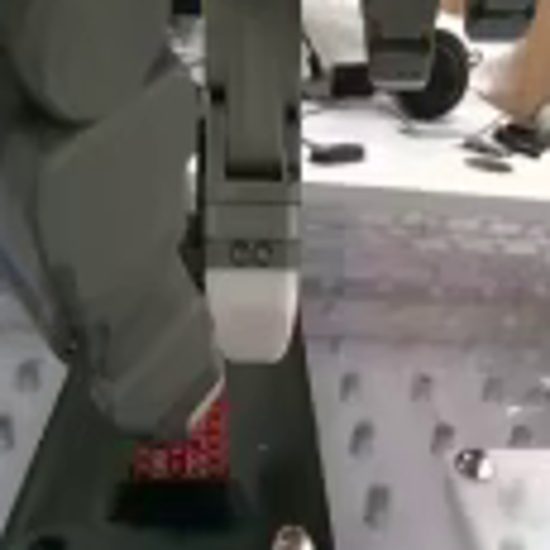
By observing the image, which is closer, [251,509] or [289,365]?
[251,509]

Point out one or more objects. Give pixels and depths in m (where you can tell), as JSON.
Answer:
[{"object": "red board", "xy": [179, 451]}, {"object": "black plate", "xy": [289, 471], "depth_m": 0.161}]

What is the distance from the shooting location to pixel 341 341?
237 mm

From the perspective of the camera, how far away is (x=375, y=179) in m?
0.670

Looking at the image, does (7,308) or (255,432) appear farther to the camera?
(7,308)

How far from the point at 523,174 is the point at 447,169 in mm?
94

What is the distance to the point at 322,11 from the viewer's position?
1.014 m

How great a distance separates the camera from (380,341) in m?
0.239

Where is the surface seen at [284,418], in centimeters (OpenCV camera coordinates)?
(0.3, 2.9, 17.9)

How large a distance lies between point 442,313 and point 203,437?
0.143m

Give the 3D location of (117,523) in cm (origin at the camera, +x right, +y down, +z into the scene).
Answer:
(-3.3, 4.0, 14.4)

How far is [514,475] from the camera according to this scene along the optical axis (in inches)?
6.44

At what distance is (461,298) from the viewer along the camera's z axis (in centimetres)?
27.6

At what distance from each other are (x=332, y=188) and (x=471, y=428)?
46.5 centimetres

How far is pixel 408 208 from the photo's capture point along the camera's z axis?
2.165 ft

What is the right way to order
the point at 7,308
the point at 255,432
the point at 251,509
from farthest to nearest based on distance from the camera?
the point at 7,308, the point at 255,432, the point at 251,509

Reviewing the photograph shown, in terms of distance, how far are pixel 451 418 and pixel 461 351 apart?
1.63 inches

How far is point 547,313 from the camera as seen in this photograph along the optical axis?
0.881ft
